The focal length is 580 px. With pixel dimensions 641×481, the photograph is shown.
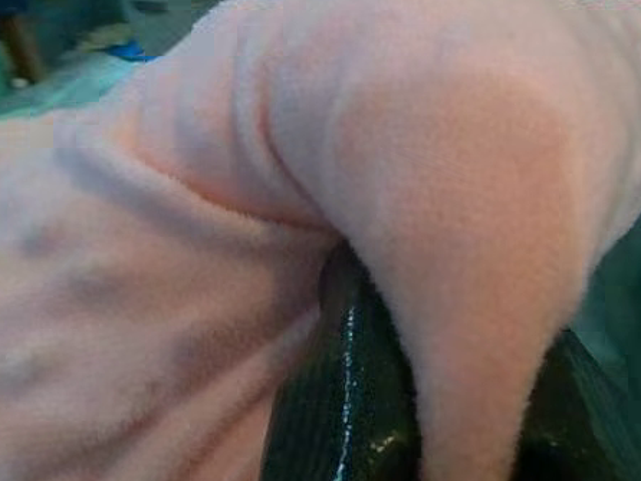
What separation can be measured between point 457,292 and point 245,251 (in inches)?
1.83

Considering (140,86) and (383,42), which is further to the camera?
(140,86)

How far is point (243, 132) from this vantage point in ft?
0.285

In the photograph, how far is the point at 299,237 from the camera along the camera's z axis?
9.5 centimetres

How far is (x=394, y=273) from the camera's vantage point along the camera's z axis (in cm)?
6.2

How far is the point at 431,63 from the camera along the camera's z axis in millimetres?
65

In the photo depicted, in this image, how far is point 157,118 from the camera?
4.02 inches

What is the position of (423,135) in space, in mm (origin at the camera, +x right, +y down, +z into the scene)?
(11, -11, 61)

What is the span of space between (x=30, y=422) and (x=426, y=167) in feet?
0.250

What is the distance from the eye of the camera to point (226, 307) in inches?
3.87

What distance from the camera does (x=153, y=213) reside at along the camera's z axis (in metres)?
0.098

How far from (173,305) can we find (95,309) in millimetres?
13

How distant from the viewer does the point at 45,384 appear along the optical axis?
98 mm

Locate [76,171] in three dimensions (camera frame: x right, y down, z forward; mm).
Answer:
(-43, -12, 108)

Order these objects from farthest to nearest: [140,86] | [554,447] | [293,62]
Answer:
[140,86] > [293,62] > [554,447]

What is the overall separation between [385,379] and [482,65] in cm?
3.6

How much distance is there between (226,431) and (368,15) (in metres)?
0.068

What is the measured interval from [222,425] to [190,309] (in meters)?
0.019

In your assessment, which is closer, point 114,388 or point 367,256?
point 367,256

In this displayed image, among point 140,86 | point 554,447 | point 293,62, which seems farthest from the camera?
point 140,86

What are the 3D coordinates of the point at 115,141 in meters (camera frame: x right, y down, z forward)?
(-0.036, -0.018, 0.106)

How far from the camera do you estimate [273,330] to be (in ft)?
0.329

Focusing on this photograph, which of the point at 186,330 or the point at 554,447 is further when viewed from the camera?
the point at 186,330
